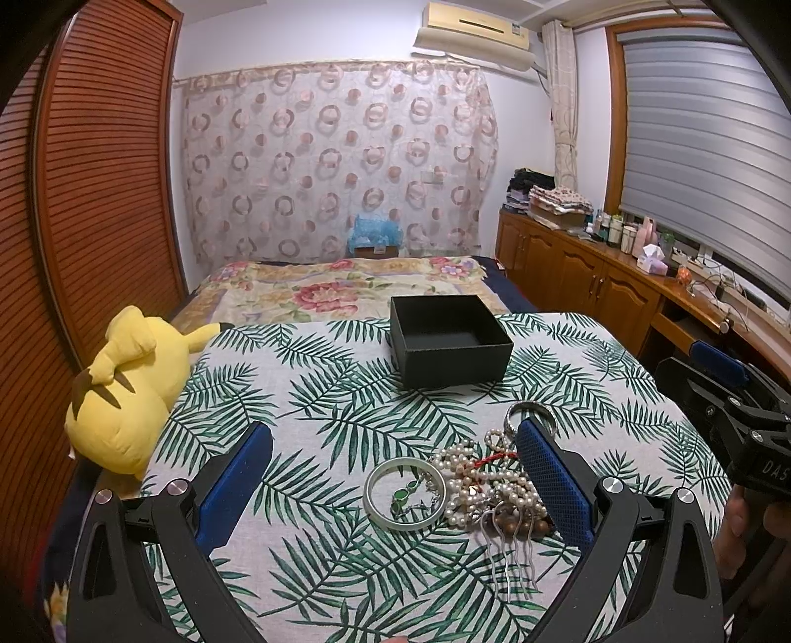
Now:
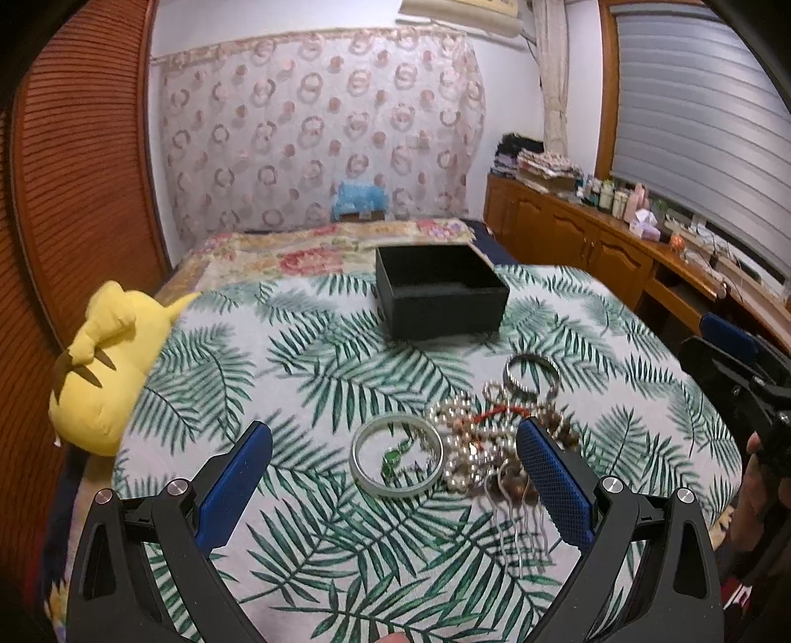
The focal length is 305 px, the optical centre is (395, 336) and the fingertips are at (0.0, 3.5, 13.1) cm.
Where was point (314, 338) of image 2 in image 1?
[332, 383]
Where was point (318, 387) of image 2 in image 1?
[336, 430]
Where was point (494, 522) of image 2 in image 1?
[487, 554]
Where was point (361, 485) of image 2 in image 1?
[372, 519]
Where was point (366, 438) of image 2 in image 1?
[379, 478]
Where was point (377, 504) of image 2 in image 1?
[386, 536]
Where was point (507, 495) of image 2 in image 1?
[501, 531]
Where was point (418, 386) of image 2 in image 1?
[426, 432]
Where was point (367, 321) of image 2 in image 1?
[381, 370]
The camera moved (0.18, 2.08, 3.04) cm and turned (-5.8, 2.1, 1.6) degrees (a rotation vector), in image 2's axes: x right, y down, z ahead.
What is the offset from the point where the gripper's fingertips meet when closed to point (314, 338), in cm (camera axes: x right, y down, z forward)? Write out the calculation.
In image 1: (332, 383)
Lens distortion: too large to triangulate
Estimated depth ≈ 32.2 cm
Right of the camera = (x - centre x) · depth / focal length = (314 - 395) · 32.2 / 305 = -8.6 cm
Down from the camera = (y - centre y) · depth / focal length = (338 - 336) · 32.2 / 305 = 0.2 cm
Offset = (right, down, depth) - fingertips = (-8.6, 0.2, 32.2) - (0.0, 3.5, 13.1) = (-8.6, -3.3, 19.1) cm
Is that point where the fingertips would close? no
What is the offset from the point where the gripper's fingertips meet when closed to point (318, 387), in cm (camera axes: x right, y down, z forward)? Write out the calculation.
In image 1: (336, 430)
Lens distortion: too large to triangulate
Estimated depth ≈ 26.9 cm
Right of the camera ≈ -7.0 cm
Down from the camera ≈ 4.6 cm
Offset = (right, down, depth) - fingertips = (-7.0, 4.6, 26.9) - (0.0, 3.5, 13.1) = (-7.0, 1.1, 13.8) cm
Is that point where the fingertips would close? no
